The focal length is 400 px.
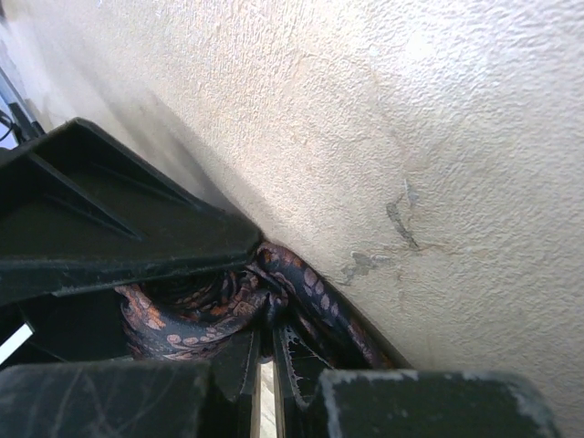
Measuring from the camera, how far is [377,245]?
0.317 ft

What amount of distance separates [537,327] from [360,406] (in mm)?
55

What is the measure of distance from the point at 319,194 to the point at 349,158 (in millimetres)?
17

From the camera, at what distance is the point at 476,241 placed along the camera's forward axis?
0.247 ft

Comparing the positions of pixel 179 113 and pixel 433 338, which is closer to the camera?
pixel 433 338

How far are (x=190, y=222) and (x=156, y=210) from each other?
13 mm

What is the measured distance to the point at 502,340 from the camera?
0.264ft

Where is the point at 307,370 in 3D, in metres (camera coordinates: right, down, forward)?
(0.003, 0.033, 0.087)

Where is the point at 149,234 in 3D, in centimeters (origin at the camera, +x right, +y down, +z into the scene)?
(-4.8, 0.5, 13.1)

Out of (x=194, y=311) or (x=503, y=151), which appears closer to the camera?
(x=503, y=151)

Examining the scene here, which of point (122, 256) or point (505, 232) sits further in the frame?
point (122, 256)

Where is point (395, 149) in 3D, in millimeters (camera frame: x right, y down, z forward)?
(21, -14, 80)

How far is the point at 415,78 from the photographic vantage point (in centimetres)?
7.0

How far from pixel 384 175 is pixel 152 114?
12.1 cm

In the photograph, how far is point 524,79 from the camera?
0.058 m

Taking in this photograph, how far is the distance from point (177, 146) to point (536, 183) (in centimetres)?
13.4

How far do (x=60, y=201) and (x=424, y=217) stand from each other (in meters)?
0.118

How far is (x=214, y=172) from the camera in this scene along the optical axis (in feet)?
0.483

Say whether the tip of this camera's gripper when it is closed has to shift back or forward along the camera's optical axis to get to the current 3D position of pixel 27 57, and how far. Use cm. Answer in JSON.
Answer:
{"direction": "forward", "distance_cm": 18.6}

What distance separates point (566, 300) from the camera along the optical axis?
6.7cm

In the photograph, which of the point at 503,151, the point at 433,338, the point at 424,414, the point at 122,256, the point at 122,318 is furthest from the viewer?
the point at 122,318

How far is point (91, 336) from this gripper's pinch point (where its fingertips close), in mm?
71

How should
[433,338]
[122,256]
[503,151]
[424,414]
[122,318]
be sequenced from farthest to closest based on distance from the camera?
[122,318], [122,256], [433,338], [503,151], [424,414]

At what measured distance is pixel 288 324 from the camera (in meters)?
0.130

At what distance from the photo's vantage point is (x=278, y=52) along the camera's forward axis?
9.3 centimetres

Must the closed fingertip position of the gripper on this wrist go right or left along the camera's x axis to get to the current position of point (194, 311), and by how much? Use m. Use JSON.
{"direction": "left", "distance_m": 0.024}

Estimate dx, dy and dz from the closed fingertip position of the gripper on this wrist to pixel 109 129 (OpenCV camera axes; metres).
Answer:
(-0.099, -0.091, 0.083)
